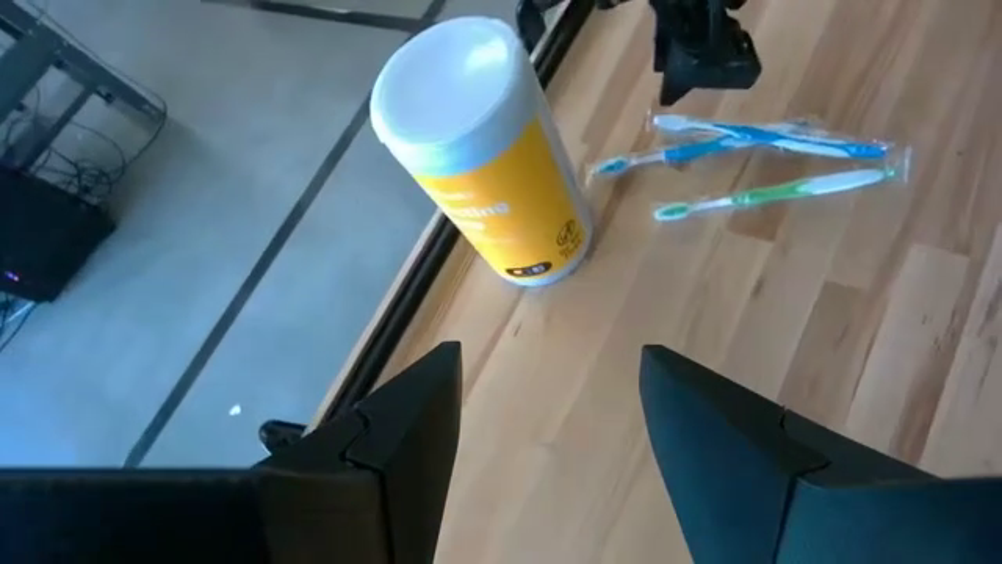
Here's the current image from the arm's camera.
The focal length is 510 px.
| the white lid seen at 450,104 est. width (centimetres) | 10.1 |
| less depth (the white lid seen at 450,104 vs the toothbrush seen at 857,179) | white lid |
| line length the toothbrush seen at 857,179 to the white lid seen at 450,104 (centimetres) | 33.3 |
